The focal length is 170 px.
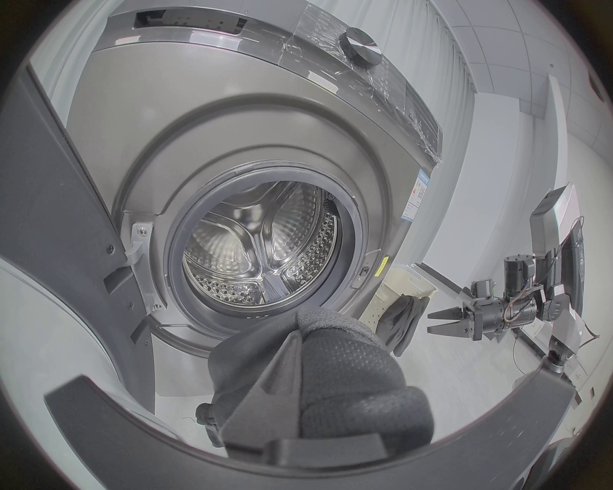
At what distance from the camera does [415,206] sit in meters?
0.330

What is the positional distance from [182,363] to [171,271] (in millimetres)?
221

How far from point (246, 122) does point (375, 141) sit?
0.173m

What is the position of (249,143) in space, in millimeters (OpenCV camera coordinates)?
(-59, -106, 152)

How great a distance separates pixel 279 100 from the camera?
13.5cm

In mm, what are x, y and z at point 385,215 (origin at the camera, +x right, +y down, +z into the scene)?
(151, -55, 295)

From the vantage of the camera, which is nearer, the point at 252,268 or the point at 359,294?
the point at 359,294

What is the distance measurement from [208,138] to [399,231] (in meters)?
0.379

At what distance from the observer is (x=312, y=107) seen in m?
0.150

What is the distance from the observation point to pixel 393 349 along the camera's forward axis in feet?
1.762

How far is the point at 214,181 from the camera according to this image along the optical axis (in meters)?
0.150

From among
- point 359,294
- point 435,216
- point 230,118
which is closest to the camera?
point 230,118

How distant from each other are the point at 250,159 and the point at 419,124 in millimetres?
290

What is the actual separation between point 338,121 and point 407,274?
0.921 meters

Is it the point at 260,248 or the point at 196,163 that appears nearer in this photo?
the point at 196,163

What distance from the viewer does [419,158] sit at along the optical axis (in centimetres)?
26.1

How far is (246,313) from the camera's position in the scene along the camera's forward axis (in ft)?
1.111

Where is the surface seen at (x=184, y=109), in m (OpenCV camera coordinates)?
(-0.108, -0.120, 0.101)

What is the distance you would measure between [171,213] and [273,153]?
128 mm

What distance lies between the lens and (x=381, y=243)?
0.335 metres

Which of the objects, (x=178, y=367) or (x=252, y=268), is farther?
(x=252, y=268)

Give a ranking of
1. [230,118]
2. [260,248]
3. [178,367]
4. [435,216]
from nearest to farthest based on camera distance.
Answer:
[230,118]
[178,367]
[260,248]
[435,216]

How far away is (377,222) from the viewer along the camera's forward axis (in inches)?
11.78
